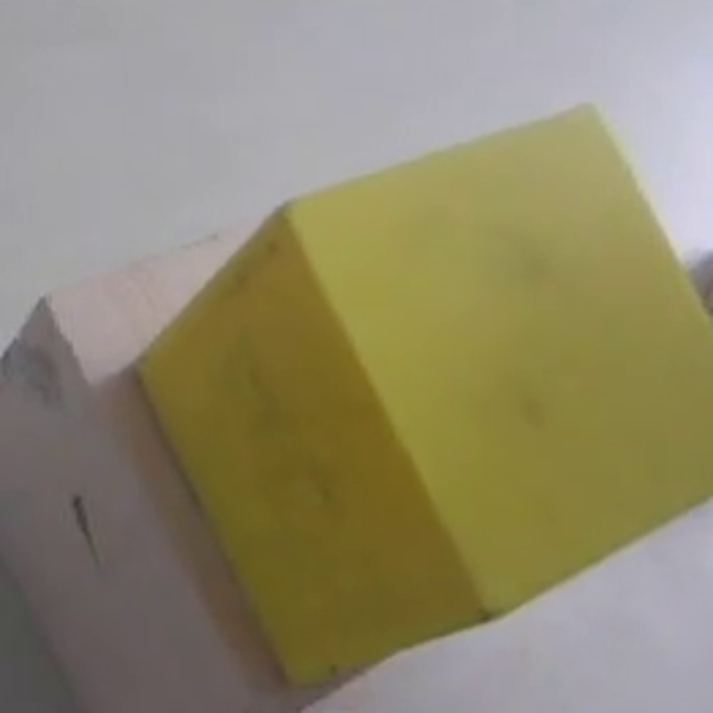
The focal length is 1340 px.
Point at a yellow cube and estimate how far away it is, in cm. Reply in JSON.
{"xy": [455, 376], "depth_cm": 17.4}
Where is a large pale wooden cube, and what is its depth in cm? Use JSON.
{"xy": [83, 493], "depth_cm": 23.8}
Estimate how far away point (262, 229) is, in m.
0.18
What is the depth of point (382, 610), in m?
0.18
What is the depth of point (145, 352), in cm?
21.6
